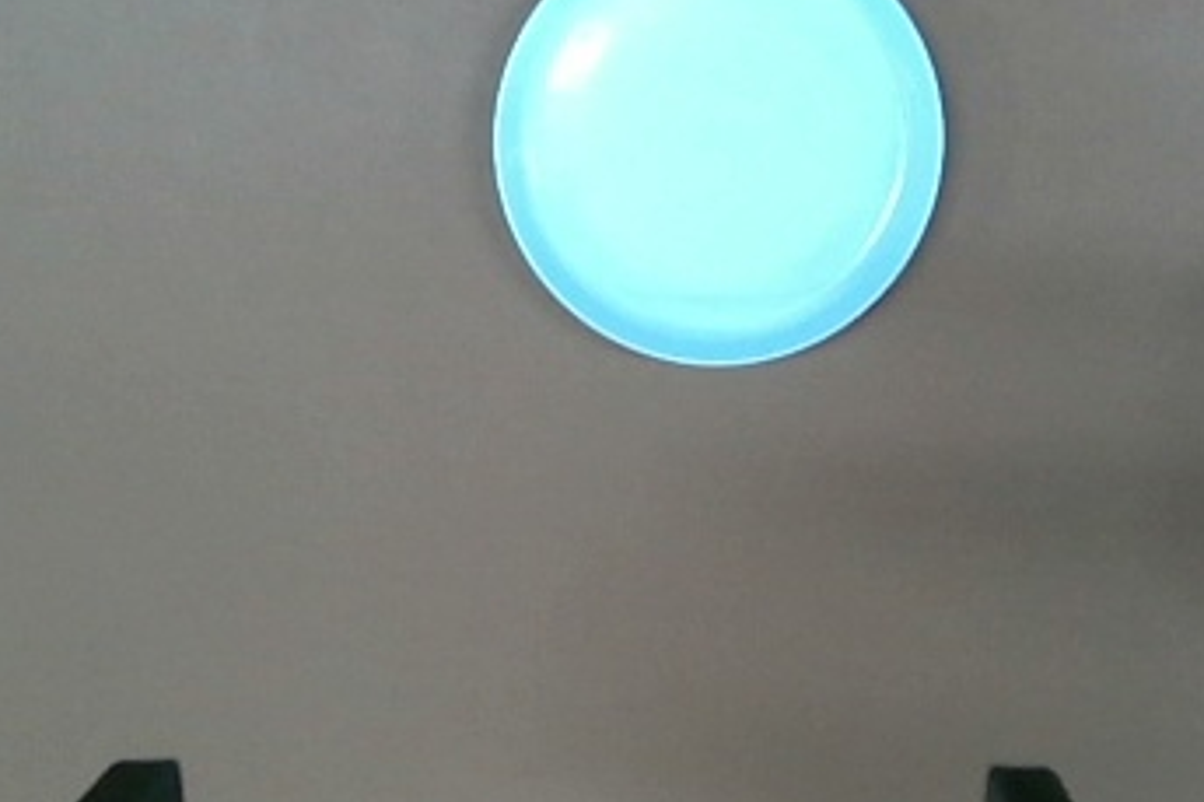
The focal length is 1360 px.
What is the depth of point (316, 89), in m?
0.58
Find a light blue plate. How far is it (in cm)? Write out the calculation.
Position in the image: (715, 113)
Endpoints: (495, 138), (943, 138)
Span in the image = 943 - 495 = 448 px
Actual span ≈ 18.7 cm
Depth = focal length × actual span / span in the image = 1360 × 18.7 / 448 = 56.8 cm
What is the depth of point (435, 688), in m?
0.62
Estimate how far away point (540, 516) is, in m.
0.61
